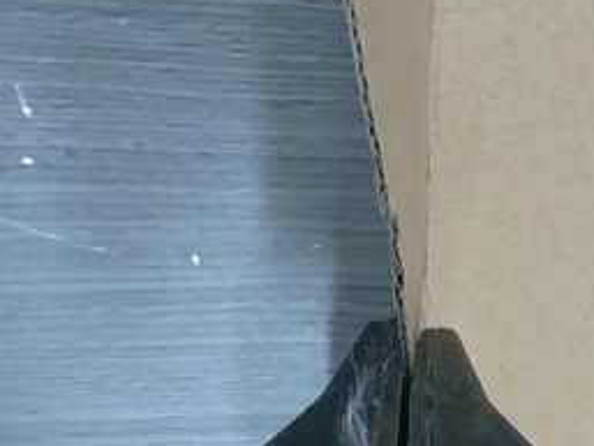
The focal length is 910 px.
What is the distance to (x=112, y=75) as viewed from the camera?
26.2 centimetres

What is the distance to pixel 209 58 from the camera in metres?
0.263

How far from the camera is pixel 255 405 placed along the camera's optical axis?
30.0 centimetres

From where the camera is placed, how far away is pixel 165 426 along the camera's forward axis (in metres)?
0.300

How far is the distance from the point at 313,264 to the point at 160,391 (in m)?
0.064

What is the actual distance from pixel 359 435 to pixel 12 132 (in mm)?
195

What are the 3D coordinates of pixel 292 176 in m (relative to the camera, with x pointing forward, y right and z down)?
(0.276, -0.001, -0.014)

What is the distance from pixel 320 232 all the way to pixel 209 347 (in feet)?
0.168

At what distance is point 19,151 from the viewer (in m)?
0.267

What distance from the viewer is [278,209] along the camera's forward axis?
0.279m

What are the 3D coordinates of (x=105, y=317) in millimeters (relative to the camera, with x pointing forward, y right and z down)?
(285, -58, 29)

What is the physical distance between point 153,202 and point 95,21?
5.4cm

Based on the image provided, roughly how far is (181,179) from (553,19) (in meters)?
0.117

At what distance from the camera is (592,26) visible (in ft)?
0.719

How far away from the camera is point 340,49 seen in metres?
0.265

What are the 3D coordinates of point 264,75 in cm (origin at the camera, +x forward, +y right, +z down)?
(26.5, -0.9, -4.3)

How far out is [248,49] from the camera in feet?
0.862

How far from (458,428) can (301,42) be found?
18.2cm
